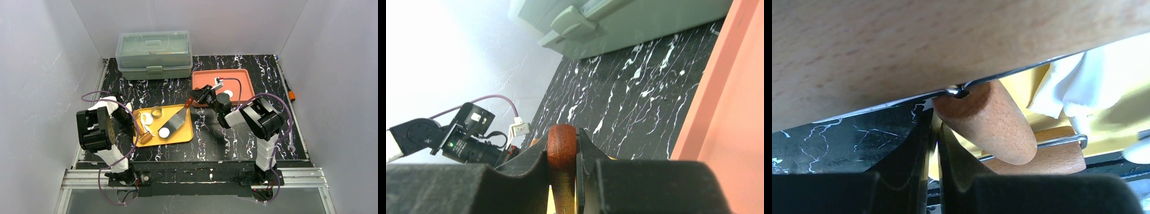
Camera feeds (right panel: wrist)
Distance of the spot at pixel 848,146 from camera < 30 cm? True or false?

true

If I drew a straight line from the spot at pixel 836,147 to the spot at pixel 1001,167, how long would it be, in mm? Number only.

98

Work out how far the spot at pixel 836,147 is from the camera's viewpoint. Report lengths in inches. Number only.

5.8

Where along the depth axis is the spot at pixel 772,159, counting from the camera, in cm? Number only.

14.1

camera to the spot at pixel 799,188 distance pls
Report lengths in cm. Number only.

3.1

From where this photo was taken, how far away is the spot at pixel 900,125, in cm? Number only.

14.3

